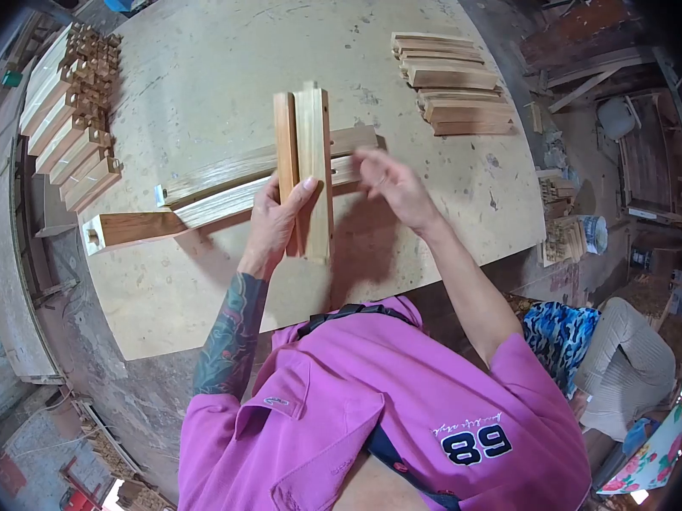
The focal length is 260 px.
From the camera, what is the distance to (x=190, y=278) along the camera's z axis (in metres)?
0.507

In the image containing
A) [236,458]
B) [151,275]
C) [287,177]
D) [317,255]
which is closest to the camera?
[236,458]

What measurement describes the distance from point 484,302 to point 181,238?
575 mm

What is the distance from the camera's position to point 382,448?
0.164 m

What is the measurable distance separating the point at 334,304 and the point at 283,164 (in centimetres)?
32.4

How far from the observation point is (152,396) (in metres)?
1.596

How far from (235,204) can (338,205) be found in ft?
0.649

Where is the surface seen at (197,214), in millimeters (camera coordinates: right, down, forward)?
(-272, -81, 442)

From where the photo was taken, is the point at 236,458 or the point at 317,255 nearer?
the point at 236,458

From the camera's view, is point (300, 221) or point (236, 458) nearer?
point (236, 458)

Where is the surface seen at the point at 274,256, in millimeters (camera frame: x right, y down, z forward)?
(-82, 1, 316)

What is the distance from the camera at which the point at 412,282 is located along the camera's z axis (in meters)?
0.550

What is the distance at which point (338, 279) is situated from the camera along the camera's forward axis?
530mm

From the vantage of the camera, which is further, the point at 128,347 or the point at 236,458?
the point at 128,347

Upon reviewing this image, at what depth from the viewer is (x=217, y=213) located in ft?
1.474

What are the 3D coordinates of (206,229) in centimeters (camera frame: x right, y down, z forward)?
(-28.0, -5.7, 49.5)

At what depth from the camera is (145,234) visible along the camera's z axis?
1.073 ft

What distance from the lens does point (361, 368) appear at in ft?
0.935

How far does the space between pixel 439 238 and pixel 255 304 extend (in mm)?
252

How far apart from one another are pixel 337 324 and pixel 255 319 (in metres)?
0.140

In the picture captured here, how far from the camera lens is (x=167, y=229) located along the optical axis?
1.332 feet

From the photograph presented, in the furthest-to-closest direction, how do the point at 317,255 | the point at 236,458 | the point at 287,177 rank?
the point at 317,255 → the point at 287,177 → the point at 236,458

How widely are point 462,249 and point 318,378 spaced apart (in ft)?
0.798
